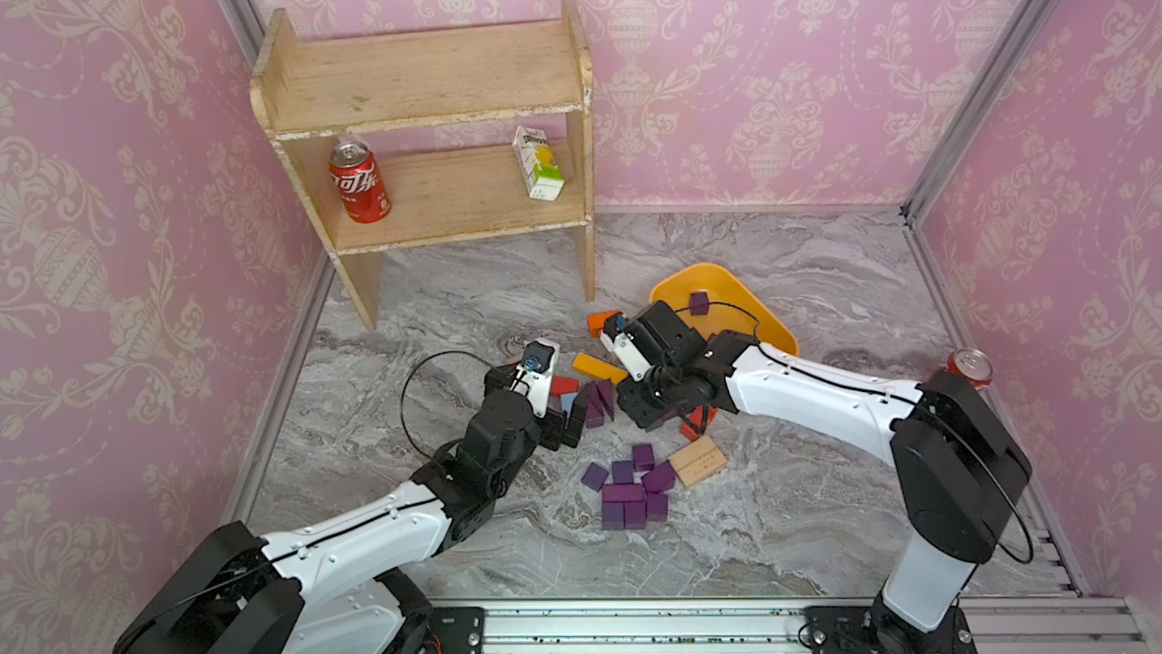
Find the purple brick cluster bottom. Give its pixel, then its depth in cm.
(634, 497), 85.6 cm
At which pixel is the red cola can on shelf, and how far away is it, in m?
(354, 174), 0.840 m
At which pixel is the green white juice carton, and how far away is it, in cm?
(538, 161), 92.4 cm
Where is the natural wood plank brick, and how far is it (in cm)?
(694, 463), 88.3 cm
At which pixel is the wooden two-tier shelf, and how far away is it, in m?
(439, 195), 0.959 m
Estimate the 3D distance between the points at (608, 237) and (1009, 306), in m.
0.70
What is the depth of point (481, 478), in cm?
64.8
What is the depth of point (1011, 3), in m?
0.93
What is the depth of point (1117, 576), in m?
0.80
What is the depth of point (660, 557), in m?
0.82
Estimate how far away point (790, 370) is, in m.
0.58
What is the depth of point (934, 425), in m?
0.47
